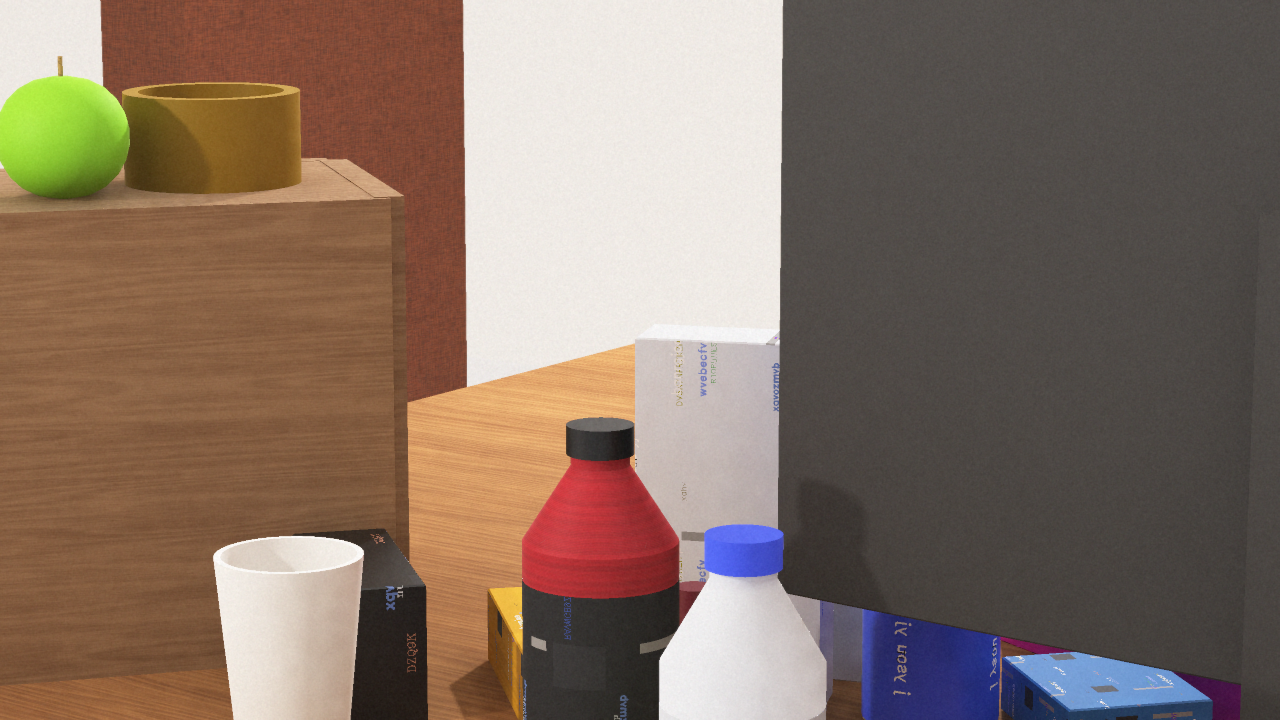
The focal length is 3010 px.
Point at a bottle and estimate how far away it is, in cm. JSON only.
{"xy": [597, 586], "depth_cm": 129.1}
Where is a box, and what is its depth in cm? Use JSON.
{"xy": [1095, 690], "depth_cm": 141.4}
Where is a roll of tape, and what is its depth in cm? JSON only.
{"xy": [213, 137], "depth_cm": 153.5}
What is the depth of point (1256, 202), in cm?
121.1
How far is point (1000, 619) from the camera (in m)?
1.32
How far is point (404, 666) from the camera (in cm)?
144.4
